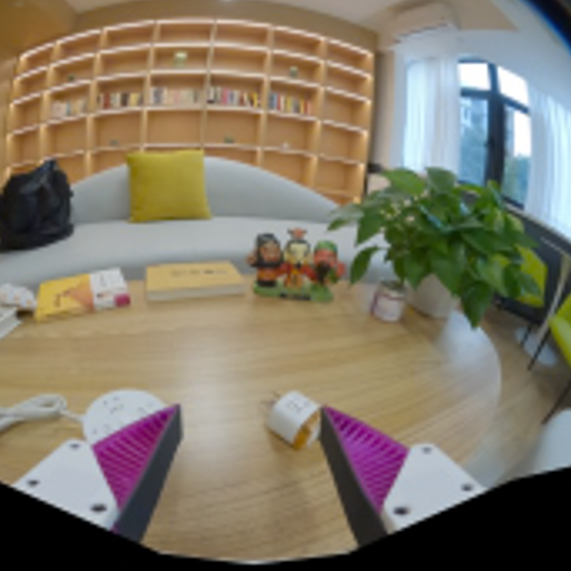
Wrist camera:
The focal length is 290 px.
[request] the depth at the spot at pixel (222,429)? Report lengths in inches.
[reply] Around 11.8 inches.
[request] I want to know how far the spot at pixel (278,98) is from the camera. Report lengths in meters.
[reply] Around 2.535 meters.
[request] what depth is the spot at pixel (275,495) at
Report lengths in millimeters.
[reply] Around 232 millimeters.
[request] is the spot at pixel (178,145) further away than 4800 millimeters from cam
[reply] No.
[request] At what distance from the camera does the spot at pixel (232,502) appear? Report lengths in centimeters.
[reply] Around 21.7 centimeters.
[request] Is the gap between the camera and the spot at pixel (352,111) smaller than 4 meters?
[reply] Yes.
